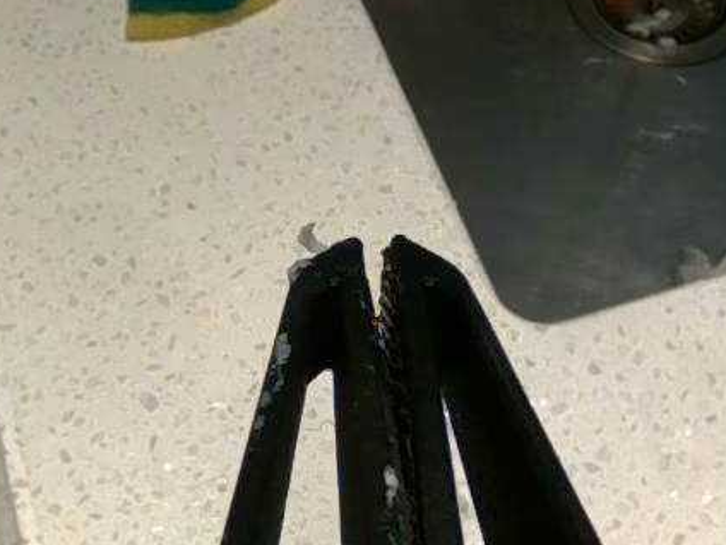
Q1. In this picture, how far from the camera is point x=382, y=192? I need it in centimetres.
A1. approx. 37.6 centimetres

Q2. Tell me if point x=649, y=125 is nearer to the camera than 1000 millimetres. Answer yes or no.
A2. yes

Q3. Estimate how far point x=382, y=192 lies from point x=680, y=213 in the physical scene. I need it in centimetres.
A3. approx. 29.0 centimetres

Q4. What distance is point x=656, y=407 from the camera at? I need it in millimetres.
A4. approx. 337 millimetres

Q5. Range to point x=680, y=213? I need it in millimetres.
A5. approx. 617 millimetres

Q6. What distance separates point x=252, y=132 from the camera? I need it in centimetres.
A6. approx. 38.5 centimetres

